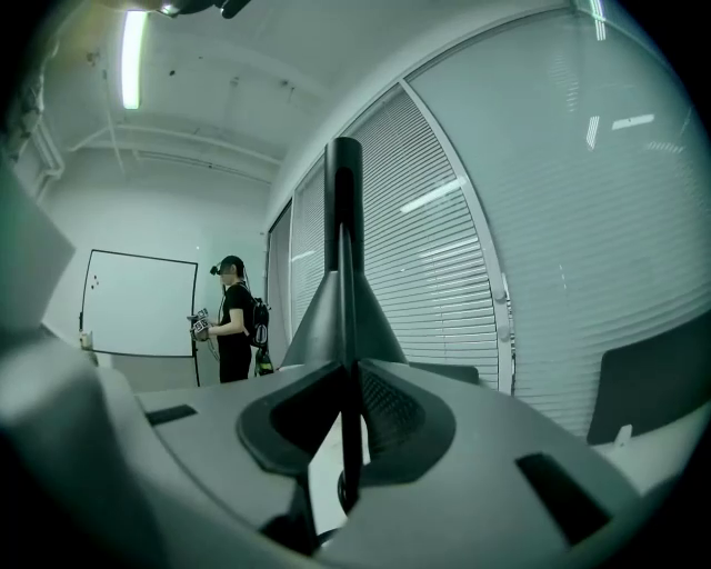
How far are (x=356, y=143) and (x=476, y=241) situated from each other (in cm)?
42.2

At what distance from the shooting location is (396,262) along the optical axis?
1.942 feet

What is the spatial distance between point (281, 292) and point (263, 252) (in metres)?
0.615

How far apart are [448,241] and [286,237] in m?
1.675

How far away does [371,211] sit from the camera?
27.55 inches

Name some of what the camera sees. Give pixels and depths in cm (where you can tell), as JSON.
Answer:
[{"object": "person", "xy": [234, 322], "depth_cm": 105.5}, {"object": "table lamp", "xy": [343, 222], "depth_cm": 14.0}, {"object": "whiteboard", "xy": [140, 306]}]

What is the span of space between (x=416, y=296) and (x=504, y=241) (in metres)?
0.303

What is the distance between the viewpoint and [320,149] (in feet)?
3.742

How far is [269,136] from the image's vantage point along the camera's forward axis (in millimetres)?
1737

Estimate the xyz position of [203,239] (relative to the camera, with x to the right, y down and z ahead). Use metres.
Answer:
(-1.877, -0.515, 1.619)

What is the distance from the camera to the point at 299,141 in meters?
1.580

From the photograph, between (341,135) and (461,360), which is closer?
(461,360)

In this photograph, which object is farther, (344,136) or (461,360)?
(344,136)

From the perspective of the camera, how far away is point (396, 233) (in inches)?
23.67

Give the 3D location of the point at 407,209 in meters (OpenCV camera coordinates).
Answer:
(0.186, -0.261, 0.570)

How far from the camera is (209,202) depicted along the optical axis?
5.637 feet

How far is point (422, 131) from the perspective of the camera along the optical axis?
20.35 inches

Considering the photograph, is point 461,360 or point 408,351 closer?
point 461,360
